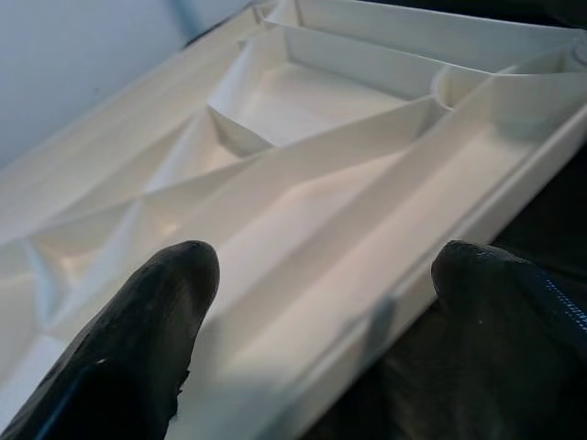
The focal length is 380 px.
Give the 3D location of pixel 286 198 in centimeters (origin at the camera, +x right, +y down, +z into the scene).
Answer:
(-0.6, -1.1, 20.2)

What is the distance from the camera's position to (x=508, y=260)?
0.08 meters

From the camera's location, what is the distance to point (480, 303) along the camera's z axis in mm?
84

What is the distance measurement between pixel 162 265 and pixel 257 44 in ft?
0.85

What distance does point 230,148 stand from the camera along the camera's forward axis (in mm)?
255

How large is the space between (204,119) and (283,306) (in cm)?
16.4

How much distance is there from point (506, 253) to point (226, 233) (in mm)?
139

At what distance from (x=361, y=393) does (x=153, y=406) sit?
0.10 m

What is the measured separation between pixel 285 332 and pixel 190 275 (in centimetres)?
8.0

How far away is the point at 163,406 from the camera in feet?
0.22

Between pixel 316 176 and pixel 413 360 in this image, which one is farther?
pixel 316 176

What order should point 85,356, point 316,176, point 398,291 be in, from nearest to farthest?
1. point 85,356
2. point 398,291
3. point 316,176

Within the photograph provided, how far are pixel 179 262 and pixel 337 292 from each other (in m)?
0.09

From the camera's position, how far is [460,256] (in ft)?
0.29

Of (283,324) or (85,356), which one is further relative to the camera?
(283,324)

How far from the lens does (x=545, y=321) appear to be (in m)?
0.07

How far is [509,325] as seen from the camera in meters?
0.07

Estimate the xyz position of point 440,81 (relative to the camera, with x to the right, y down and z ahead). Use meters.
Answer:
(0.075, -0.072, 0.194)

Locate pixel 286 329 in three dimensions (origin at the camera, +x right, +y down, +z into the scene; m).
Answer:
(-0.004, 0.046, 0.154)

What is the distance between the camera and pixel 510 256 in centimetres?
8.3

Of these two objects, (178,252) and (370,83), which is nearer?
(178,252)

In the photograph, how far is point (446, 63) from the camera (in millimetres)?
196

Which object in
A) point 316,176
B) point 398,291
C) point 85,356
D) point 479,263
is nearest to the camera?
point 85,356
